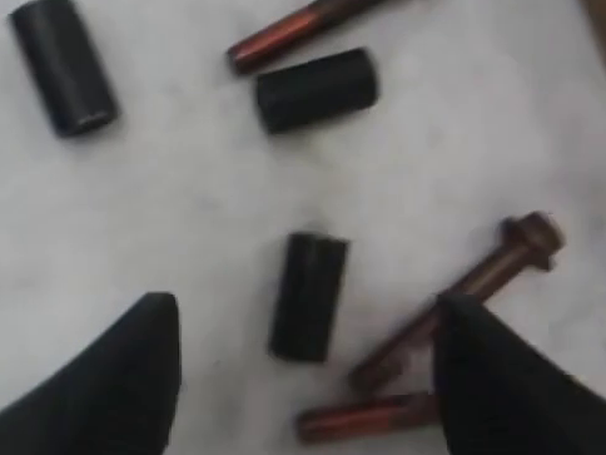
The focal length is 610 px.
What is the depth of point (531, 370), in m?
0.087
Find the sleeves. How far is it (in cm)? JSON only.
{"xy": [311, 293], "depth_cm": 17.2}
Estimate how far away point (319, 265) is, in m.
0.173
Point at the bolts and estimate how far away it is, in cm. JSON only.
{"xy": [338, 0], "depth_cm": 17.9}
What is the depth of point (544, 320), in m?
0.200
